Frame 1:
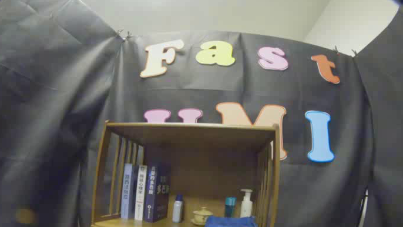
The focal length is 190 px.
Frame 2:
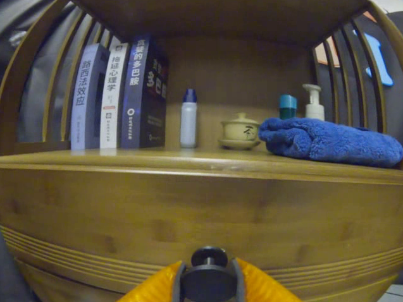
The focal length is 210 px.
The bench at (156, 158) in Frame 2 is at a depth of 159 millimetres.
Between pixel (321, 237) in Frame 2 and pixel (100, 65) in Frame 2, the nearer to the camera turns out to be pixel (321, 237) in Frame 2.
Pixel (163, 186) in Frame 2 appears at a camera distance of 147 millimetres.
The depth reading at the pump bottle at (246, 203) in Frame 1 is 692 millimetres.
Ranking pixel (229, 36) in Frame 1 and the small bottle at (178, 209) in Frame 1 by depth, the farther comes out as pixel (229, 36) in Frame 1.
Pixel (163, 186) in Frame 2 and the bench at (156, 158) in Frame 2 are 27 millimetres apart.
